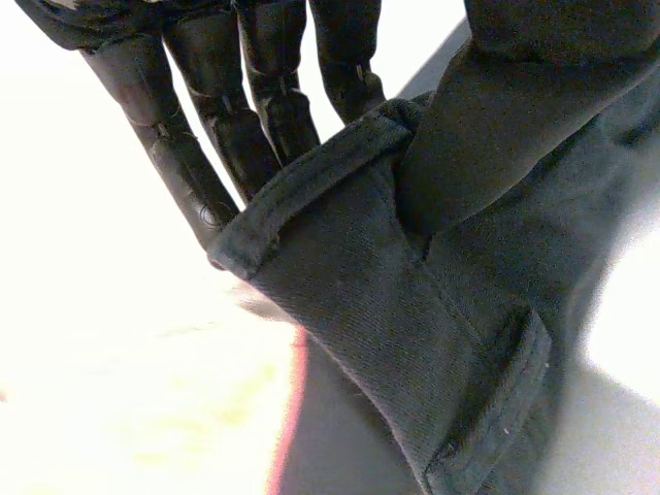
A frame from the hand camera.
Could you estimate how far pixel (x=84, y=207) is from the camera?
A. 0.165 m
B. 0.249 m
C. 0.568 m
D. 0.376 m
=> C
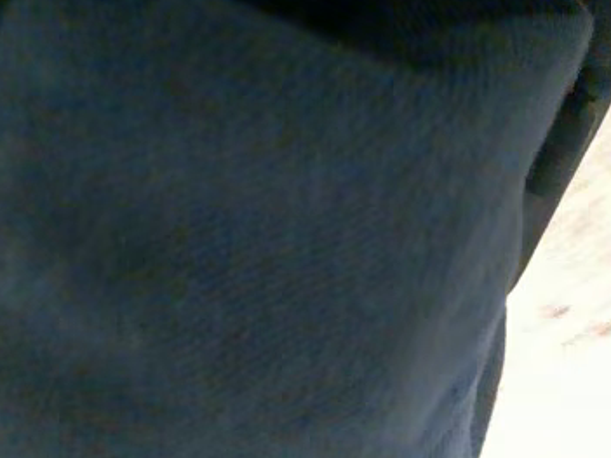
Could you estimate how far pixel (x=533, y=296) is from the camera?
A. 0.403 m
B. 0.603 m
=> B
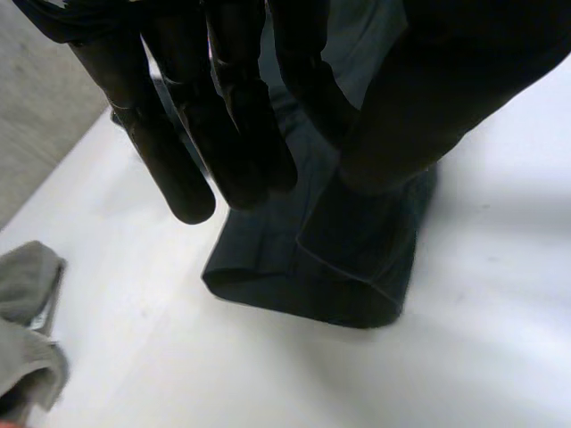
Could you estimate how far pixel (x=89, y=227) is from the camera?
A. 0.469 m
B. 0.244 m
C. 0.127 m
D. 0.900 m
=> A
